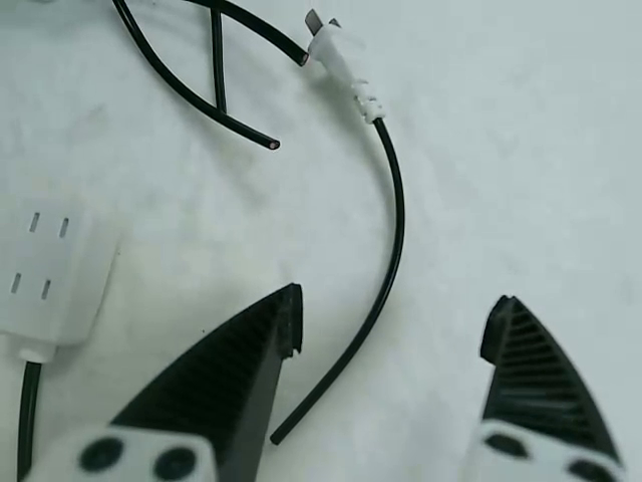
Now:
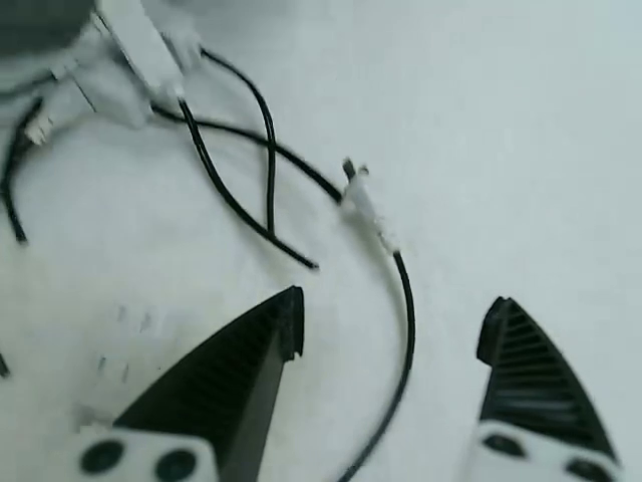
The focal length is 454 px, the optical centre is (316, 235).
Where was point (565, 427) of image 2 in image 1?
on the gripper
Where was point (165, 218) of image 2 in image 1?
[88, 104]
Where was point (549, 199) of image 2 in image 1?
[567, 33]
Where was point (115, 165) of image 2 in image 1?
[25, 47]
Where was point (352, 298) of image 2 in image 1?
[325, 178]
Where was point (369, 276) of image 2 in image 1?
[345, 150]
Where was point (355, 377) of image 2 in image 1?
[333, 269]
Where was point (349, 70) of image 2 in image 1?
out of view
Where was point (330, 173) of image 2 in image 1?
[289, 28]
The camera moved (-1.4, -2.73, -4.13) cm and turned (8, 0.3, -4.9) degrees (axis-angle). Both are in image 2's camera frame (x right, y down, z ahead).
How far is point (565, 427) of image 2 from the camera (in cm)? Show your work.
Same point in image 1: it moves with the camera, so can't triangulate
Depth by eye ≈ 8.1 cm
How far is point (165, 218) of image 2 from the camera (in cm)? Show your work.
Same point in image 1: (88, 104)
Lens distortion: small
Without the rotation = (88, 104) rotated by (-8, -0.3, 4.9) degrees = (101, 152)
Disparity in y = 152 − 218 = -66 px
Pixels from centre = 152 − 235 = -83 px
Depth = (focal length × move down − pixels from centre × move ahead) / disparity = (454 × (-2.73) − (-83) × (-4.13)) / (-66) = (-1239.42 − 342.79) / (-66) = -1582.21 / (-66) = 24.0 cm
